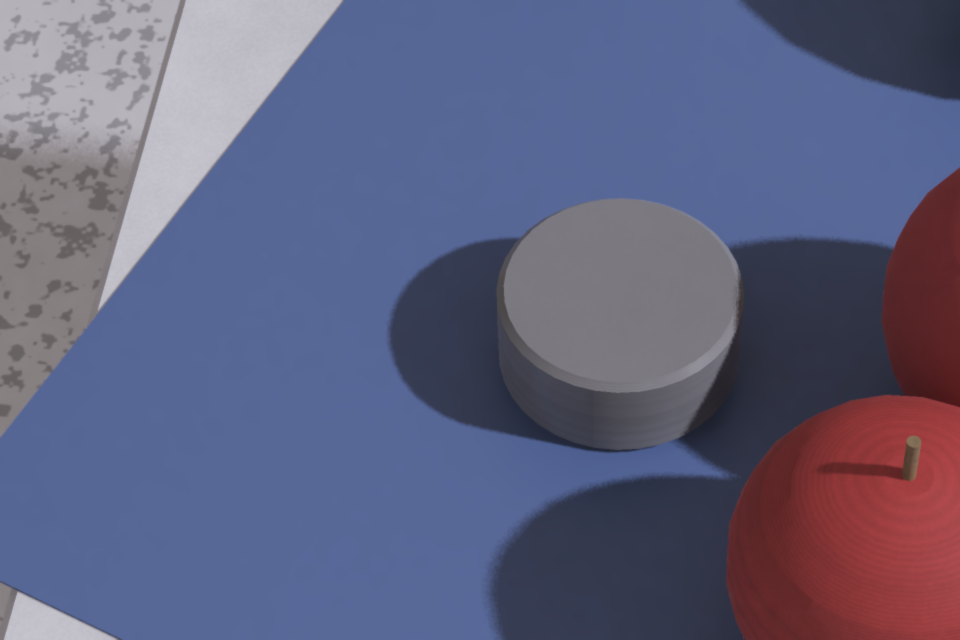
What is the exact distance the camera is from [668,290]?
58.4 cm

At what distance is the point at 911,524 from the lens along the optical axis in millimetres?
509

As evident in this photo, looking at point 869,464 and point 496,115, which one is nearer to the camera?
point 869,464

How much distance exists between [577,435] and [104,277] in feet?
0.361

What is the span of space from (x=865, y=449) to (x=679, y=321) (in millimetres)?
71

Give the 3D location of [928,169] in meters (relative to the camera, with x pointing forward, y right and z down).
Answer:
(0.631, 0.096, -0.032)

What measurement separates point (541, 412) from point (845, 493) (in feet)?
0.296

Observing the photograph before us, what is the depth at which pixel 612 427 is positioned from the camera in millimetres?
580

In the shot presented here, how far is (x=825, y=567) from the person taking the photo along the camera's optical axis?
0.510 m

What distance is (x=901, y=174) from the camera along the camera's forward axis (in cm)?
63.0

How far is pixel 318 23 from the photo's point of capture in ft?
2.176

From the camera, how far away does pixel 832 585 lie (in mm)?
510

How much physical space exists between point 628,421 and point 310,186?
0.098 metres

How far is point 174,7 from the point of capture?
151.8cm

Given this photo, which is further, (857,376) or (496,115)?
(496,115)

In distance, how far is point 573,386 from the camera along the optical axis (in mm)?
573

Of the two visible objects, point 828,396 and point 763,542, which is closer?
point 763,542

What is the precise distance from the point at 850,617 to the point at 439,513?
0.336ft

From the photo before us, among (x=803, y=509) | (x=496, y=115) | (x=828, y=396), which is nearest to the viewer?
(x=803, y=509)

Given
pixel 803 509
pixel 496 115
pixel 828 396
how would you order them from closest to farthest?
pixel 803 509 → pixel 828 396 → pixel 496 115

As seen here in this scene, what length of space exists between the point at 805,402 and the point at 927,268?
0.186 ft

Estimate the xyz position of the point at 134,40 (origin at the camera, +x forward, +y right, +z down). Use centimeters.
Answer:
(150.5, -17.7, -14.3)

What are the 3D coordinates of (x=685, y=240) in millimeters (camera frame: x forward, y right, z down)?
(592, 41, -16)
